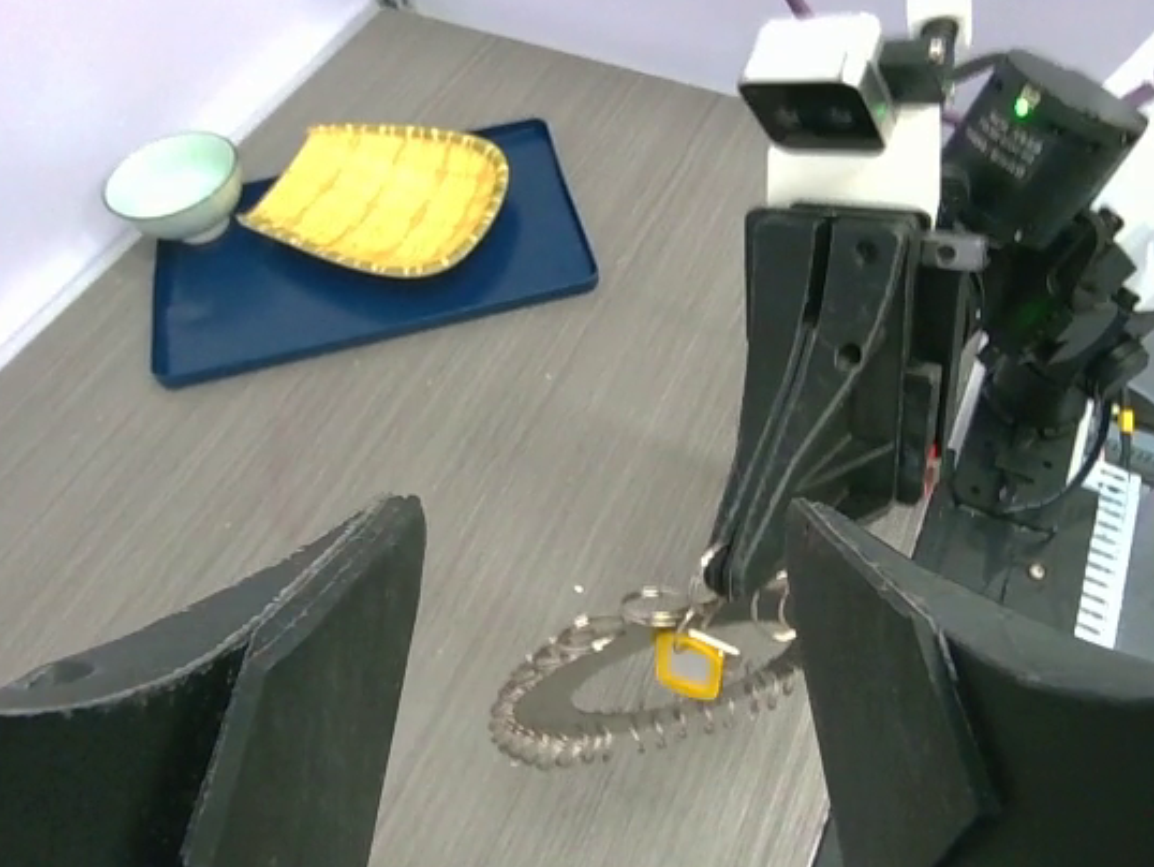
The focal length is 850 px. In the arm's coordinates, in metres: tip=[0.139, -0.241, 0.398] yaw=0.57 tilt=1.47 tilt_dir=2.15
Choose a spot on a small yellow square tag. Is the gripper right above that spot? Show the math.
Small yellow square tag: pixel (685, 664)
Going straight down, the gripper lands at: (645, 827)
Error right in the image ≈ 0.017 m
Error up in the image ≈ 0.014 m
Image right, in the arm's axes = (cos(yaw), sin(yaw)) = (cos(0.57), sin(0.57)) = (0.842, 0.540)
Image up, in the arm's axes = (-sin(yaw), cos(yaw)) = (-0.540, 0.842)
Move = error right × image right + error up × image up = 0.017 × (0.842, 0.540) + 0.014 × (-0.540, 0.842) = (0.007, 0.021) m
Target = tip + move = (0.139, -0.241) + (0.007, 0.021) = (0.146, -0.220) m
Distance to move = √(0.007² + 0.021²) = 0.022 m
Lined up (within 0.02 m)? 0.022 ≥ 0.02, so no
